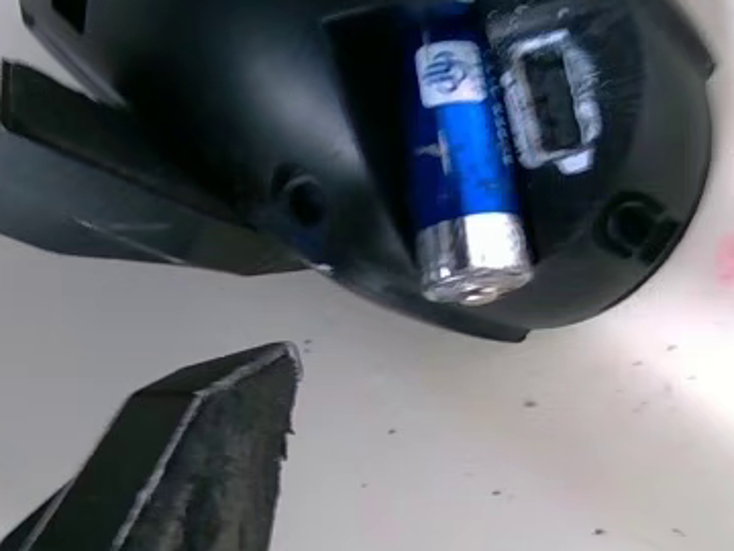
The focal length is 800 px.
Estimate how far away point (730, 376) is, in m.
0.12
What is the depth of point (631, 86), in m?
0.10
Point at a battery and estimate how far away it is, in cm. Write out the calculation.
Location: (474, 254)
Edges: (429, 8), (482, 303)
Apparent span = √((482 - 429)² + (303 - 8)²) = 300 px
Actual span ≈ 3.8 cm
Distance from the camera = focal length × actual span / apparent span = 800 × 3.8 / 300 = 10.1 cm
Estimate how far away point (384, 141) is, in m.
0.10
